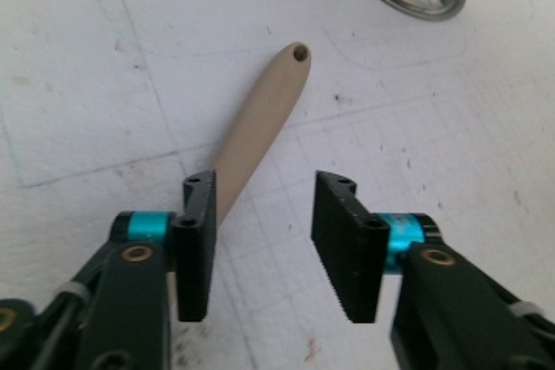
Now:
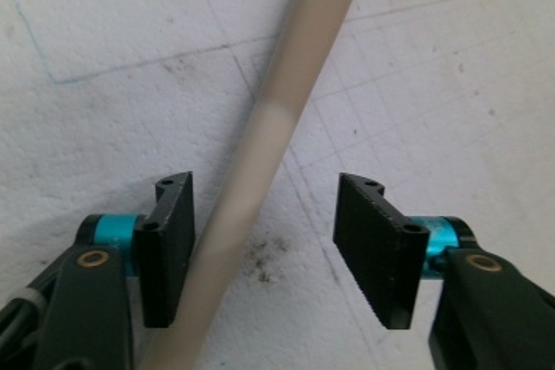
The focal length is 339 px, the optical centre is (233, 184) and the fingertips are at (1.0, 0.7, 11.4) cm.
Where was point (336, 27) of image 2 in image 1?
[279, 123]
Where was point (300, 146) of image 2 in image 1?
[233, 240]
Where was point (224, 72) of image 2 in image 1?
[169, 175]
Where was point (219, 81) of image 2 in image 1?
[164, 183]
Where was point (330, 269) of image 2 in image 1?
[249, 357]
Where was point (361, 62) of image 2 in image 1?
[303, 162]
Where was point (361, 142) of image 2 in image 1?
[295, 236]
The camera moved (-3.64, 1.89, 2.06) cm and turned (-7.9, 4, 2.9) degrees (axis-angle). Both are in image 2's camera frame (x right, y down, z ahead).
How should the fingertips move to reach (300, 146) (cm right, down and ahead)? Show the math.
Match in image 1: (233, 240)
Lens distortion: small
Without the rotation = (233, 240) rotated by (7.9, -4, -2.9) degrees = (211, 193)
Parallax in x = 211 - 300 = -89 px
Pixels from centre = 211 - 233 = -22 px
Depth = (focal length * move right - pixels from centre * move ahead) / parallax = (339 * (-3.64) - (-22) * 2.06) / (-89) = (-1233.96 - (-45.32)) / (-89) = -1188.64 / (-89) = 13.4 cm
Right of the camera = (x - centre x) * depth / focal length = (300 - 233) * 13.4 / 339 = 2.6 cm
Down from the camera = (y - centre y) * depth / focal length = (146 - 184) * 13.4 / 339 = -1.5 cm
From the fingertips = (right, down, depth) - fingertips = (2.6, -1.5, 13.4) - (1.0, 0.7, 11.4) = (1.6, -2.2, 2.0) cm
Between the fingers? no
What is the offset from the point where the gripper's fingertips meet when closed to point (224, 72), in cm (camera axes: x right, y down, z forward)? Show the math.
Match in image 1: (169, 175)
Lens distortion: small
Without the rotation = (169, 175) rotated by (7.9, -4, -2.9) degrees = (142, 131)
Parallax in x = 142 - 224 = -82 px
Pixels from centre = 142 - 233 = -91 px
Depth = (focal length * move right - pixels from centre * move ahead) / parallax = (339 * (-3.64) - (-91) * 2.06) / (-82) = (-1233.96 - (-187.46)) / (-82) = -1046.5 / (-82) = 12.8 cm
Right of the camera = (x - centre x) * depth / focal length = (224 - 233) * 12.8 / 339 = -0.3 cm
Down from the camera = (y - centre y) * depth / focal length = (72 - 184) * 12.8 / 339 = -4.2 cm
From the fingertips = (right, down, depth) - fingertips = (-0.3, -4.2, 12.8) - (1.0, 0.7, 11.4) = (-1.3, -4.9, 1.4) cm
Between the fingers? no
